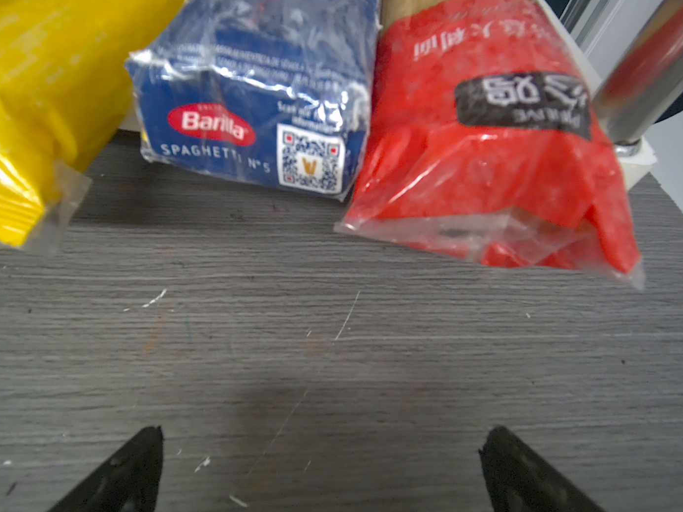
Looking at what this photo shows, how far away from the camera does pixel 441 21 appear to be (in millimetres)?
120

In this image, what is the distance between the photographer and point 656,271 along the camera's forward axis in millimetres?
203

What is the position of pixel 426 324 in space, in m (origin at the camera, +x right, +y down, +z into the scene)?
(0.041, 0.032, 0.164)

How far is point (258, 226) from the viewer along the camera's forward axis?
0.184 meters

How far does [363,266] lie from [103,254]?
13.3 cm

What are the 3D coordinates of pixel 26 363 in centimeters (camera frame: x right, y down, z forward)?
(-13.1, 4.2, 13.1)

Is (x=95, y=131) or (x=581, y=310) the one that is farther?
(x=581, y=310)

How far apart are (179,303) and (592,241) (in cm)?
15.8

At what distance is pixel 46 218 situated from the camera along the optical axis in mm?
82

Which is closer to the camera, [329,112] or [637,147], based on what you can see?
[329,112]

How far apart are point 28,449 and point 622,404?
0.245 metres

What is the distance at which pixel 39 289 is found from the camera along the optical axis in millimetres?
148

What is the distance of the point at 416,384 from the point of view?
0.148m

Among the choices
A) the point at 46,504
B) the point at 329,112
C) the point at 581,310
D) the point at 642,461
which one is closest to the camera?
the point at 329,112

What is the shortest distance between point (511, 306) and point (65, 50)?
207 millimetres

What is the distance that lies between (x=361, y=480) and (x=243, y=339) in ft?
0.236

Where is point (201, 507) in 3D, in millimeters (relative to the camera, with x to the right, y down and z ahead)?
(-49, 83, 114)

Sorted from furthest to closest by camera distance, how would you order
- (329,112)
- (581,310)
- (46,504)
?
(581,310) > (46,504) > (329,112)

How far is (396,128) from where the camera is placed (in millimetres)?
95

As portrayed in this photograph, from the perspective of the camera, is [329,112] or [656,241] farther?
[656,241]

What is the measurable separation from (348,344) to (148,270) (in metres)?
0.105

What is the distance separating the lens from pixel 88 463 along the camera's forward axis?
0.381ft

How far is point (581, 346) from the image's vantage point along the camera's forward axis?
0.170m
